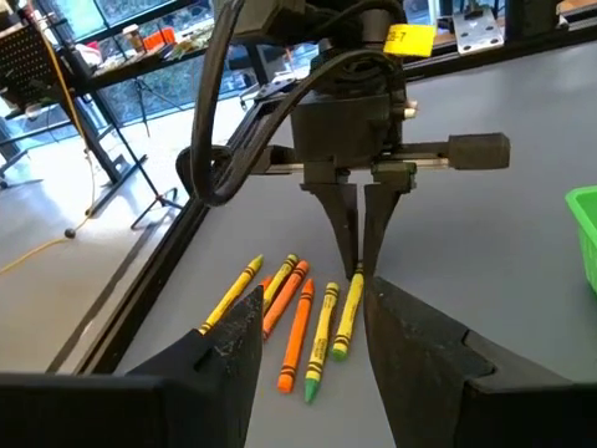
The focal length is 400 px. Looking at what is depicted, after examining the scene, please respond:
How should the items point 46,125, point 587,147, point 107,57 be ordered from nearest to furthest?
point 587,147 → point 107,57 → point 46,125

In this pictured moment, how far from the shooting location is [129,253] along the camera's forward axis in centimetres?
207.6

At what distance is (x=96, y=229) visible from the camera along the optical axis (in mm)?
2409

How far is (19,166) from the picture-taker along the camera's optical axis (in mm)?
3540

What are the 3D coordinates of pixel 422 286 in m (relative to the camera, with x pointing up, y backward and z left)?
(-0.043, -0.280, -0.084)

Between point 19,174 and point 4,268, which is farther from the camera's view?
point 19,174

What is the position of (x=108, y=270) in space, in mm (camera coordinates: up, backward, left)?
(-241, -2003, 981)

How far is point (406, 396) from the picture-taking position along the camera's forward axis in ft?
0.257

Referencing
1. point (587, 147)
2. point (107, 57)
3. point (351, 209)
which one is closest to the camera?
point (351, 209)

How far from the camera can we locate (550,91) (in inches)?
16.76

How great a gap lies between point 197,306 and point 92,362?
0.288 ft

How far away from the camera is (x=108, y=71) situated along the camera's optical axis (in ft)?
6.309

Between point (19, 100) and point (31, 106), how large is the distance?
0.069 meters

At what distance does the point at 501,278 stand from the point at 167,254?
27.8 cm

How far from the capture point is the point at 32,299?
199.4 cm

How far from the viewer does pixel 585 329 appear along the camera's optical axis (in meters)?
0.227

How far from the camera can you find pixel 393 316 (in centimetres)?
8.2

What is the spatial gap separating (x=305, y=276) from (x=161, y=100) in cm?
357.5

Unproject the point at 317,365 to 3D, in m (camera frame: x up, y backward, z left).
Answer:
(-0.086, -0.247, -0.011)

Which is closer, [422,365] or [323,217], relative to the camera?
[422,365]

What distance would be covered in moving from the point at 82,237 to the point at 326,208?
2.483 m

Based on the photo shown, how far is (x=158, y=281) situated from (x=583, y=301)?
12.37 inches
